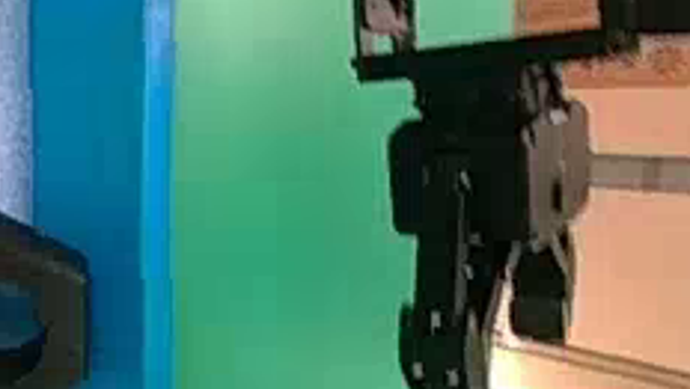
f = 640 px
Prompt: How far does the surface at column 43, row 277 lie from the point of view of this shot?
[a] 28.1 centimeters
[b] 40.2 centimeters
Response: [a] 28.1 centimeters

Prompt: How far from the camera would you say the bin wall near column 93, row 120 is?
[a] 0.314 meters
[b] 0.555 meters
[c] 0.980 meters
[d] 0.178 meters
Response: [a] 0.314 meters

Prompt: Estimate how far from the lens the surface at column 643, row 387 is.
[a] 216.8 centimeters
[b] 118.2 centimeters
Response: [a] 216.8 centimeters

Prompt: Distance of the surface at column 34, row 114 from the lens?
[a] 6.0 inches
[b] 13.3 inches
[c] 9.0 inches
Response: [b] 13.3 inches

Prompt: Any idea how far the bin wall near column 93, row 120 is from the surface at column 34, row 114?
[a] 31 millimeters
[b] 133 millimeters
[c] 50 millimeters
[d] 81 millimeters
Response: [c] 50 millimeters

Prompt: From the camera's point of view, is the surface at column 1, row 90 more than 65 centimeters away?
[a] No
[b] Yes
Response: [a] No

